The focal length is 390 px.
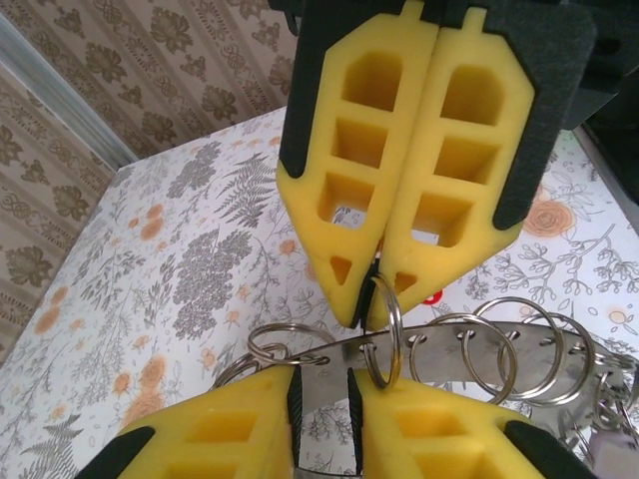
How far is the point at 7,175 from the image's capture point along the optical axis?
59.8cm

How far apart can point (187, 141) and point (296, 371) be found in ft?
2.539

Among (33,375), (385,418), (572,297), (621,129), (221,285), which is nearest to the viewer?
(385,418)

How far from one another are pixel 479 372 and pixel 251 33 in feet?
2.060

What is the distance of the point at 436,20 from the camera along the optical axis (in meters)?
0.071

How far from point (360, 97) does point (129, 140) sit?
0.818 m

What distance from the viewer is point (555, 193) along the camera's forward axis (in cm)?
33.6

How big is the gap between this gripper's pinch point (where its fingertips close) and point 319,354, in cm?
0.8

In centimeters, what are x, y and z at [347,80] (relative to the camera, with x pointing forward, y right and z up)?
(7.8, 0.5, 3.2)

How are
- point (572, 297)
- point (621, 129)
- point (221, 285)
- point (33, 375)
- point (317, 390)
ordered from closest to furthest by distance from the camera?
point (317, 390)
point (572, 297)
point (621, 129)
point (221, 285)
point (33, 375)

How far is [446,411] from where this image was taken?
0.226 feet

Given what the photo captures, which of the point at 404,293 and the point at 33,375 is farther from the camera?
the point at 33,375

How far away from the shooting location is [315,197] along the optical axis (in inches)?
3.19

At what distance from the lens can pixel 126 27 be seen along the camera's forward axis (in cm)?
61.0

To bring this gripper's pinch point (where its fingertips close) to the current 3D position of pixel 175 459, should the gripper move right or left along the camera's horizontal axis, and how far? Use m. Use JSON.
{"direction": "left", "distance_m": 0.023}

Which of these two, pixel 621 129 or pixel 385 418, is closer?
pixel 385 418

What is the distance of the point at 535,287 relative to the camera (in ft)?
0.956

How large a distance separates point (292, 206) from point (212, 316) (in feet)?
1.153

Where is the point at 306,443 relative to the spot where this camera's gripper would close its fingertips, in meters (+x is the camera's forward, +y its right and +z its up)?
(0.193, -0.014, -0.117)

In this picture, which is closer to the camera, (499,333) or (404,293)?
(404,293)

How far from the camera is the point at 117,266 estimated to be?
0.536 m

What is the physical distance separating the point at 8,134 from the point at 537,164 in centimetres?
78.2

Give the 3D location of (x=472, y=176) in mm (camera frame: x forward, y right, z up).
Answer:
(83, 32, 14)

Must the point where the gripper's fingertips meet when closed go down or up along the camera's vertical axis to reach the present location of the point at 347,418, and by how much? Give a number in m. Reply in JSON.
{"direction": "down", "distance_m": 0.097}

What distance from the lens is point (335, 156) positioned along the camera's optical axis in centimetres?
8.4

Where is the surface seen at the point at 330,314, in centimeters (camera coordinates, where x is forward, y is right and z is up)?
(34.9, 0.7, -6.7)

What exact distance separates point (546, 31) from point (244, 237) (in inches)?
16.65
